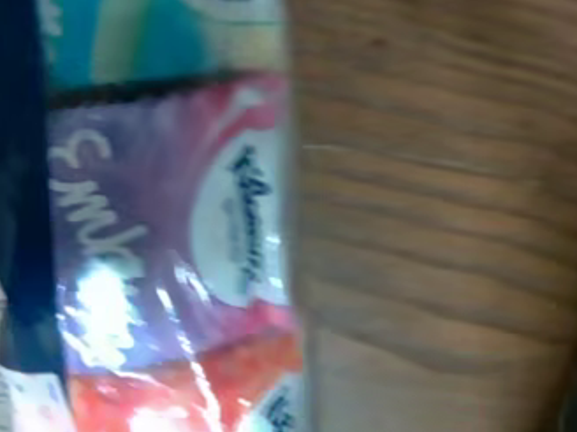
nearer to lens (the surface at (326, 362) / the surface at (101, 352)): The surface at (101, 352)
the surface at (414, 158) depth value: 181 millimetres
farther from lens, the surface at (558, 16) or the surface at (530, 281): The surface at (530, 281)
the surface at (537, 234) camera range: 200 millimetres
